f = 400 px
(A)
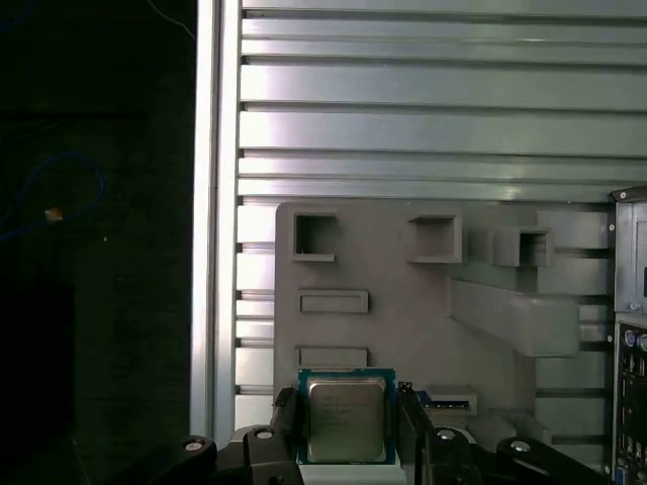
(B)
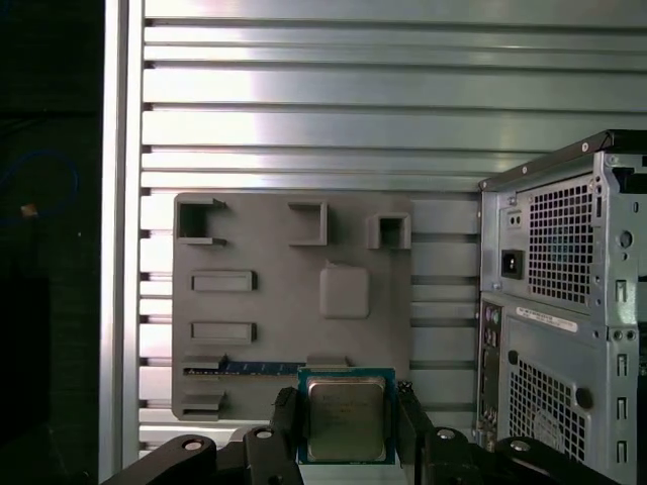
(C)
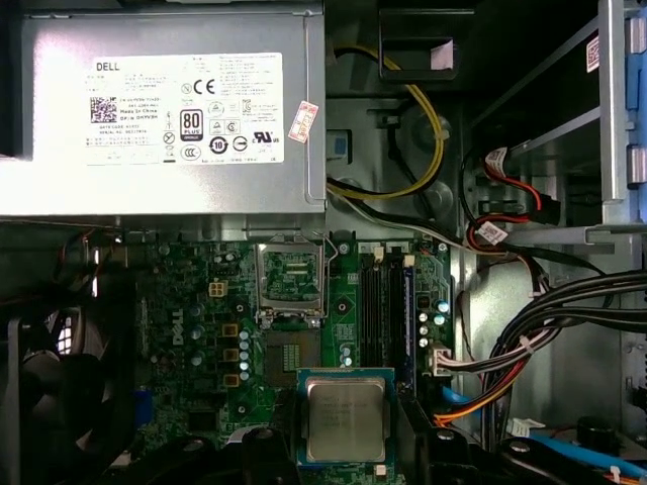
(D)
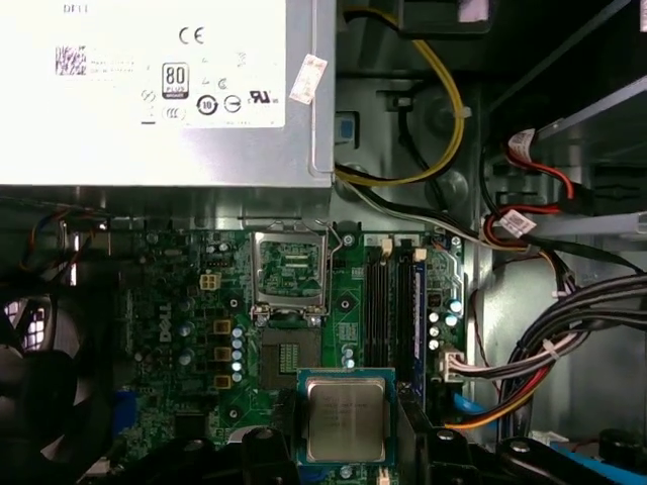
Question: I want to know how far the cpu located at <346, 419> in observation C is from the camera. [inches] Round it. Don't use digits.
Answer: six inches

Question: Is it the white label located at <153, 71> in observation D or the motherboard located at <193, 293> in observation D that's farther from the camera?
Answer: the motherboard

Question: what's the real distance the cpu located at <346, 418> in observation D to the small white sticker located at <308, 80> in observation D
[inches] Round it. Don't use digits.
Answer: five inches

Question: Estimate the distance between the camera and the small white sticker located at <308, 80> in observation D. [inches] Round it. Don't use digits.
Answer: five inches

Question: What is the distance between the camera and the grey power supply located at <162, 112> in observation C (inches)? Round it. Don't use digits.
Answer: six inches

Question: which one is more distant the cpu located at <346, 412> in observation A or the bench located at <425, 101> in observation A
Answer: the bench

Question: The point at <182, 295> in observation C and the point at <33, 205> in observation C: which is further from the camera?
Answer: the point at <182, 295> in observation C

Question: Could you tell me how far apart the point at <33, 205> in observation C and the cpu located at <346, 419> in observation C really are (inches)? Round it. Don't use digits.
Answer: six inches

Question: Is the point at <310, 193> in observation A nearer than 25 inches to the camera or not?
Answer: yes

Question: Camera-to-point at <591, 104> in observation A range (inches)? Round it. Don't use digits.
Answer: thirteen inches

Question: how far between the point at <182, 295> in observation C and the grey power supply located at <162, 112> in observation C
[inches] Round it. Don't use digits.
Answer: seven inches

